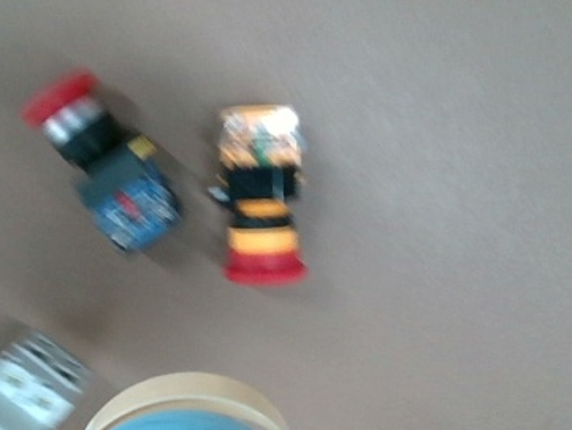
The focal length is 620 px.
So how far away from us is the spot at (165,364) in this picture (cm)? ~30.8 cm.
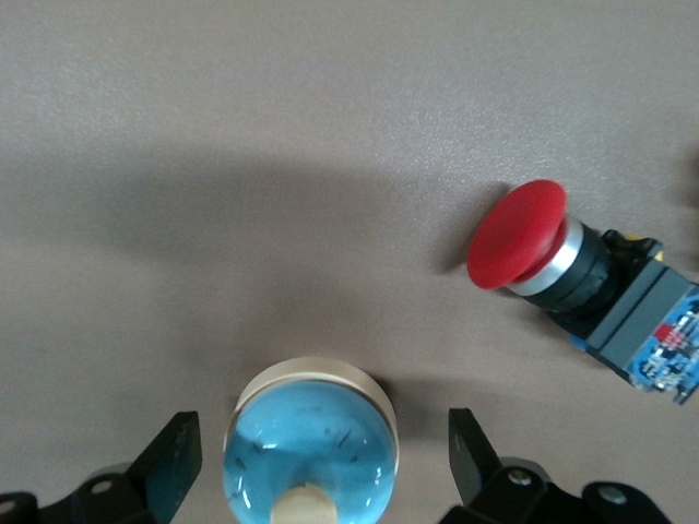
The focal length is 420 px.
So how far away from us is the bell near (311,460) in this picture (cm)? ~12.7 cm.
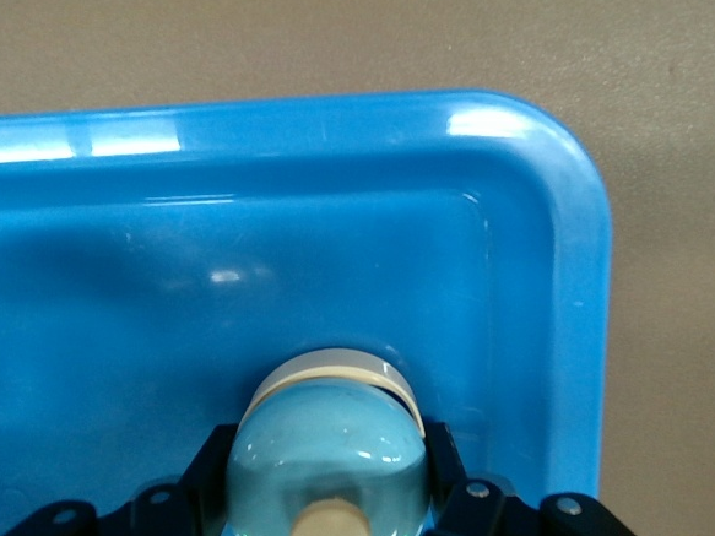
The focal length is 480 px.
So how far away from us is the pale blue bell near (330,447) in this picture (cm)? ~11.7 cm.
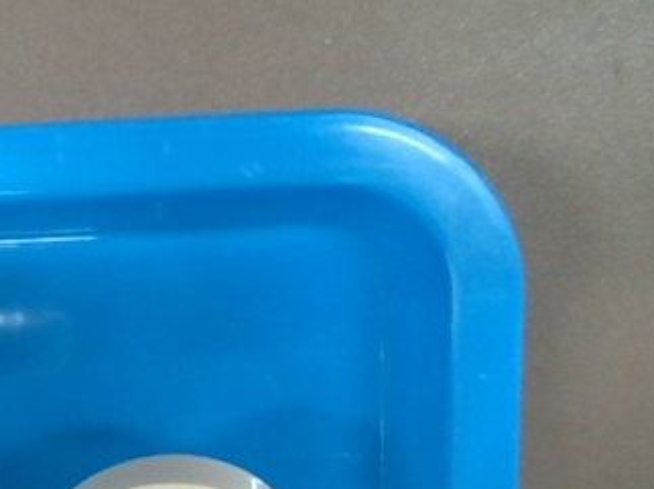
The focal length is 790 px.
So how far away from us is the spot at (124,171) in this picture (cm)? ~14.9 cm.
